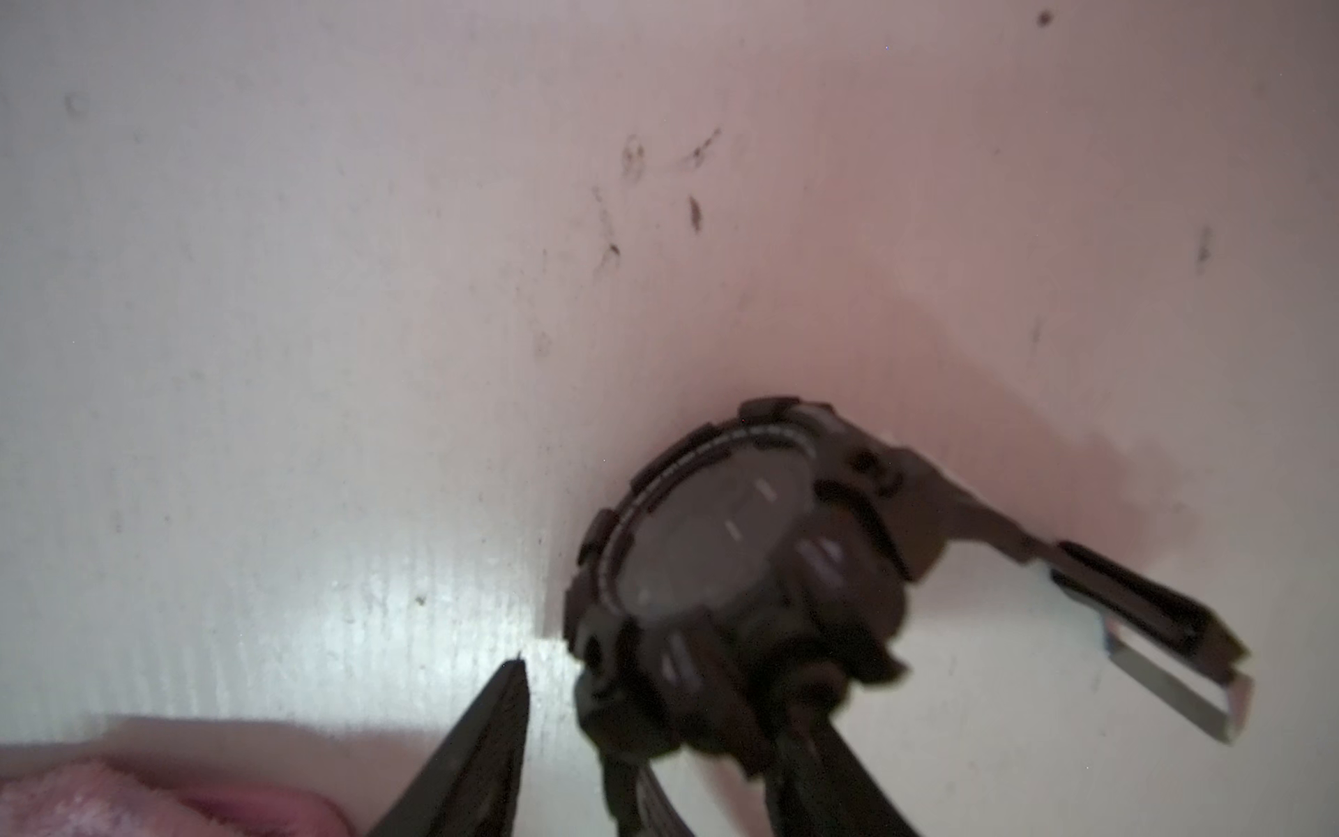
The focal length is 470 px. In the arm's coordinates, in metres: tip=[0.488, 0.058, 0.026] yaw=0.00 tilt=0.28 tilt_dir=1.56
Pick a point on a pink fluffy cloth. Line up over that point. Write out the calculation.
Pink fluffy cloth: pixel (95, 809)
Where the gripper would land: (650, 645)
Gap right in the image ≈ -0.122 m
Gap up in the image ≈ -0.032 m
Image right, in the arm's axes = (cos(yaw), sin(yaw)) = (cos(0.00), sin(0.00)) = (1.000, 0.000)
Image up, in the arm's axes = (-sin(yaw), cos(yaw)) = (0.000, 1.000)
Move = gap right * image right + gap up * image up = -0.122 * (1.000, 0.000) + (-0.032) * (0.000, 1.000) = (-0.122, -0.032) m
New position = tip + move = (0.488, 0.058) + (-0.122, -0.032) = (0.366, 0.026) m
Length of the move = sqrt((-0.122)^2 + (-0.032)^2) = 0.126 m
Already lined up (within 0.02 m)? 0.126 >= 0.02, so no
